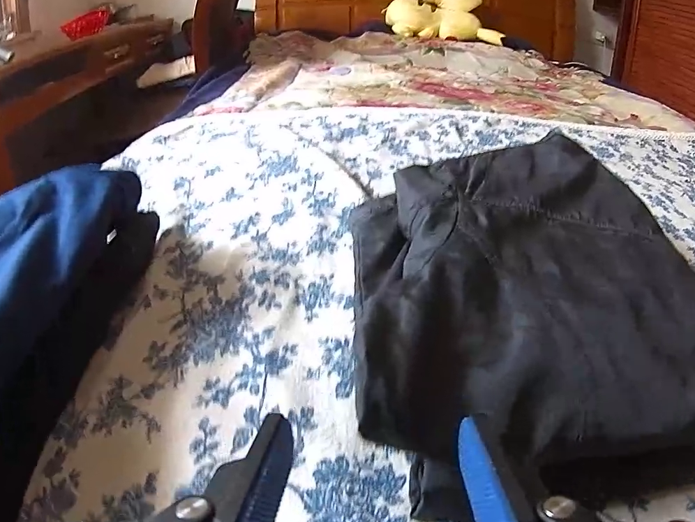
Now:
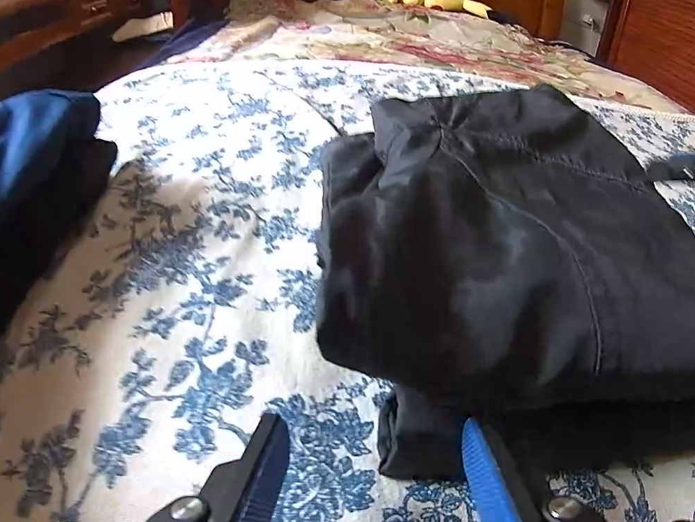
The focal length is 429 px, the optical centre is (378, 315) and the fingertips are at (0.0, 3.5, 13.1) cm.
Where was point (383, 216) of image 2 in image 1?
[406, 319]
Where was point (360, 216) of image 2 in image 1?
[386, 317]
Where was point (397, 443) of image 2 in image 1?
[424, 494]
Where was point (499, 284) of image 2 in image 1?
[502, 371]
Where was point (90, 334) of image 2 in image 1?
[156, 403]
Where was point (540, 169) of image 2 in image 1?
[550, 232]
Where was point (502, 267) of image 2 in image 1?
[508, 355]
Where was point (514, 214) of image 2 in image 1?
[520, 295]
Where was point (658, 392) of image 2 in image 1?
[643, 444]
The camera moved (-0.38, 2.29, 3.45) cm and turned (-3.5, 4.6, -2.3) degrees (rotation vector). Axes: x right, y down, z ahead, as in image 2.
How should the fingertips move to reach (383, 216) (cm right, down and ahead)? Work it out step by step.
In image 1: (406, 319)
Lens distortion: small
With the camera's turn undone = (406, 319) rotated by (3.5, -4.6, 2.3) degrees = (372, 293)
Parallax in y = 293 - 216 = 77 px
Pixels from centre = 293 - 315 = -22 px
Depth = (focal length × move down - pixels from centre × move ahead) / parallax = (429 × 2.29 - (-22) × 3.45) / 77 = (982.41 - (-75.9)) / 77 = 1058.31 / 77 = 13.7 cm
Right of the camera = (x - centre x) × depth / focal length = (383 - 378) × 13.7 / 429 = 0.2 cm
Down from the camera = (y - centre y) × depth / focal length = (216 - 315) × 13.7 / 429 = -3.2 cm
Offset = (right, down, depth) - fingertips = (0.2, -3.2, 13.7) - (0.0, 3.5, 13.1) = (0.2, -6.7, 0.6) cm
Between the fingers? no
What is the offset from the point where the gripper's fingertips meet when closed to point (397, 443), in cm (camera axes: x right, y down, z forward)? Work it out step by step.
In image 1: (424, 494)
Lens distortion: too large to triangulate
Depth ≈ 13.6 cm
Right of the camera = (x - centre x) × depth / focal length = (397 - 378) × 13.6 / 429 = 0.6 cm
Down from the camera = (y - centre y) × depth / focal length = (443 - 315) × 13.6 / 429 = 4.1 cm
Offset = (right, down, depth) - fingertips = (0.6, 4.1, 13.6) - (0.0, 3.5, 13.1) = (0.6, 0.6, 0.5) cm
Between the fingers? yes
